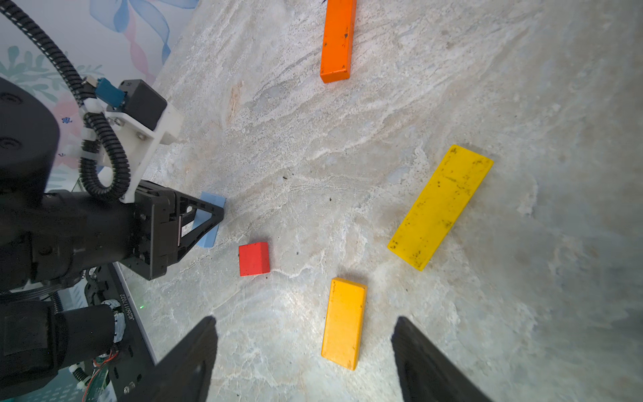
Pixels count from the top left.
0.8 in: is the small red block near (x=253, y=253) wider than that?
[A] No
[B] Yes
[B] Yes
